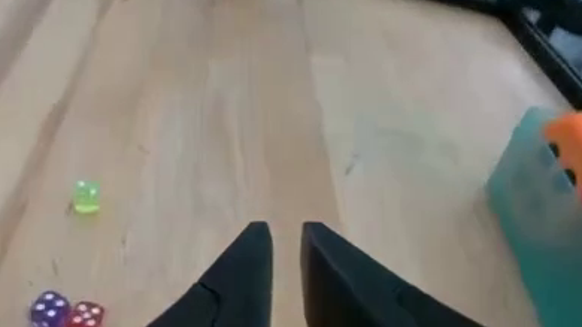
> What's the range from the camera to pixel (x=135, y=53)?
Roughly 14.9 inches.
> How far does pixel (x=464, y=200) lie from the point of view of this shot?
Roughly 14.7 inches.
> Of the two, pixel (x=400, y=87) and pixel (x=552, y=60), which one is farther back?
Pixel (x=552, y=60).
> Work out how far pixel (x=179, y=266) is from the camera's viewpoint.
Roughly 10.0 inches.
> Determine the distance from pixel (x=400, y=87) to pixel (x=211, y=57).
Roughly 7.2 inches.
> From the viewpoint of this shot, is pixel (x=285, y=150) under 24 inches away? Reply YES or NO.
YES.
